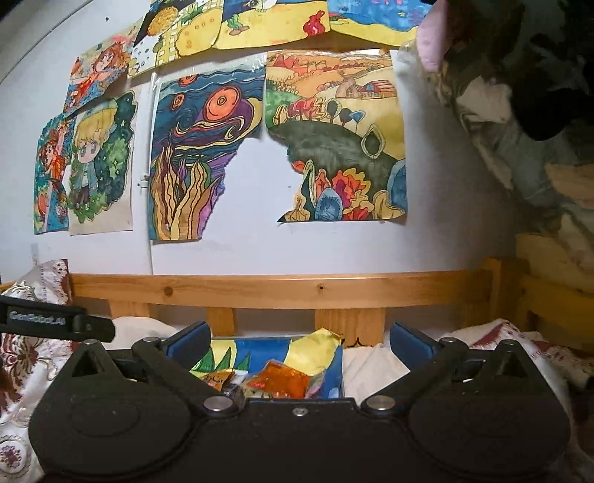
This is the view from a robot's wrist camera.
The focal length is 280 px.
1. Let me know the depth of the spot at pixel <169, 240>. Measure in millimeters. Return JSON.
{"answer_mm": 540}
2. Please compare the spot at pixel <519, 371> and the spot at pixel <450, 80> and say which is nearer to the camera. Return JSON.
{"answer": "spot at pixel <519, 371>"}
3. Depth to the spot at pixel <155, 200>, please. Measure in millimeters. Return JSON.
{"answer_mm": 533}
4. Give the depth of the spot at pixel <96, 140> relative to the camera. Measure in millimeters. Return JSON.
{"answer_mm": 534}
